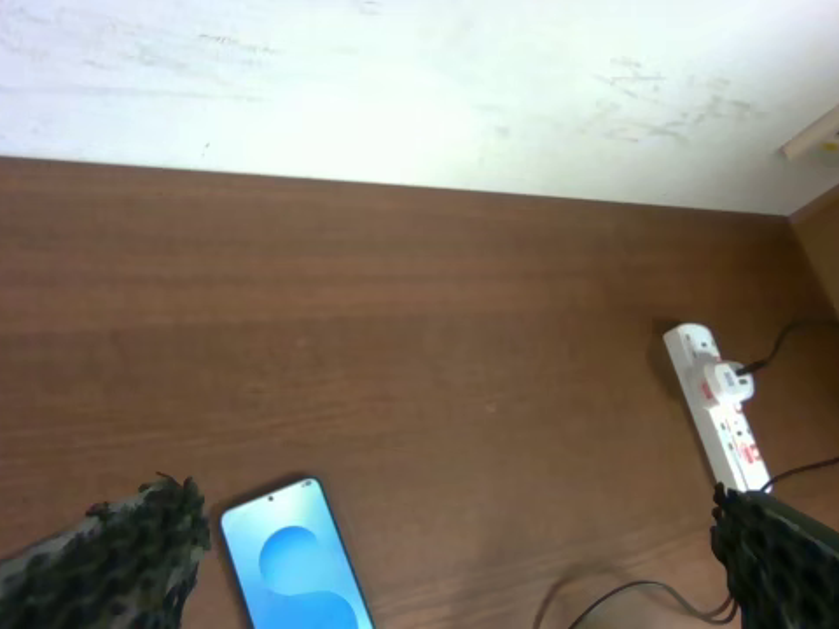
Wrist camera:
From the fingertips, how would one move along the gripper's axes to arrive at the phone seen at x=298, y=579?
left: 12.1 centimeters; down: 26.8 centimeters; forward: 20.3 centimeters
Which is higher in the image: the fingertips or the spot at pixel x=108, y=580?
the fingertips
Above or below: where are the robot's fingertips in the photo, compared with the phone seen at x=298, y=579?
above
